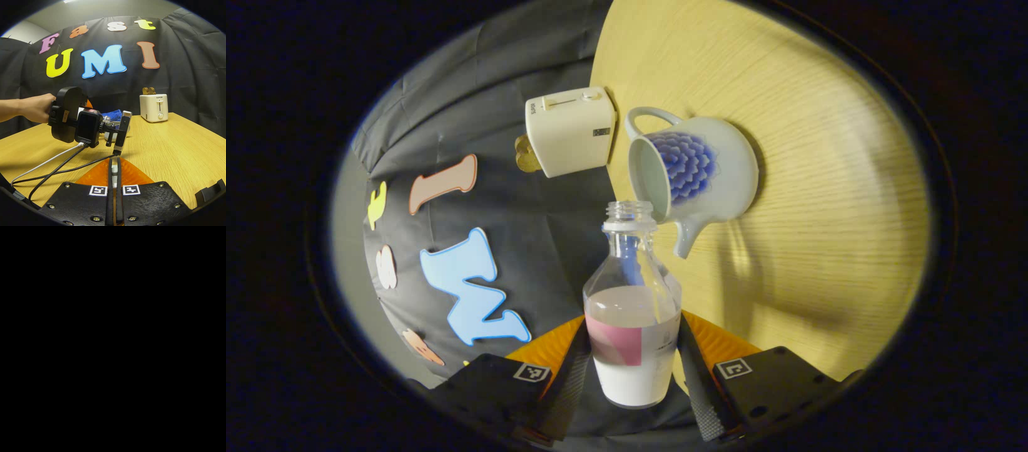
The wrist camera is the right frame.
I'm trying to tell which is farther from the camera, the point at (x=626, y=368) or the cream toaster at (x=567, y=129).
Answer: the cream toaster at (x=567, y=129)
Is the point at (x=567, y=280) more remote from the camera than the point at (x=606, y=357)?
Answer: yes
What's the z-distance of the point at (x=510, y=256) from the camera, in cm?
Answer: 44.1 centimeters
distance from camera to the point at (x=498, y=158), in cm?
Answer: 45.0 centimeters
Say how far the point at (x=626, y=368) is from the cream toaster at (x=567, y=129). Answer in cm.
Answer: 34.3 centimeters
At what distance from the camera does the point at (x=559, y=311) appear, in cm?
Answer: 46.2 centimeters
